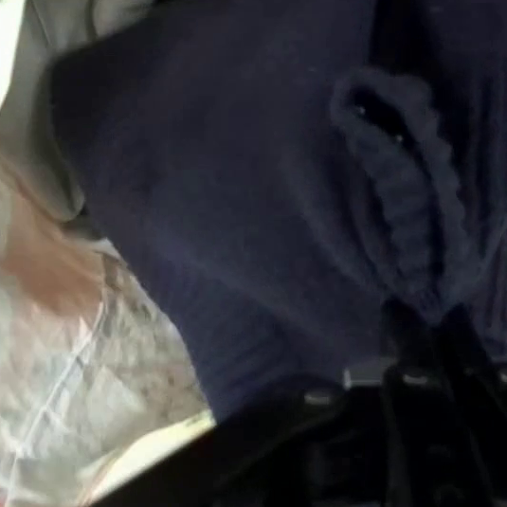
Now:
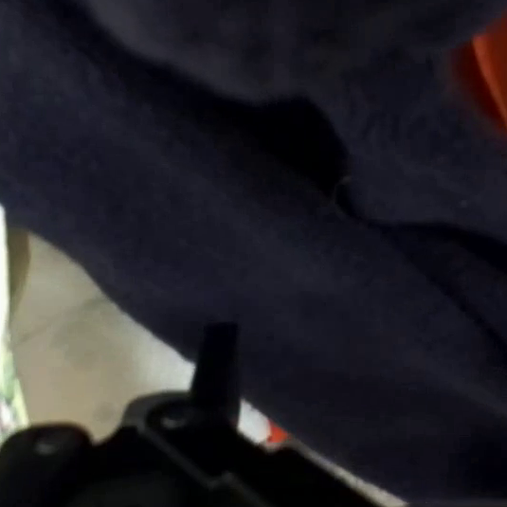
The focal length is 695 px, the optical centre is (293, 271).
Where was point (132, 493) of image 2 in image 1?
on the gripper
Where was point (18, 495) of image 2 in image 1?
on the gripper
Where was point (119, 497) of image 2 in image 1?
on the gripper
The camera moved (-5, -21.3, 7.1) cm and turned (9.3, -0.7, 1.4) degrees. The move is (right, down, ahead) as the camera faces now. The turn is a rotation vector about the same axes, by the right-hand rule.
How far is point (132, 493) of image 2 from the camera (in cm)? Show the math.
Match in image 1: it moves with the camera, so can't triangulate
Estimated depth ≈ 11.2 cm
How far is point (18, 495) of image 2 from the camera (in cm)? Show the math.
Match in image 1: it moves with the camera, so can't triangulate
Estimated depth ≈ 9.5 cm
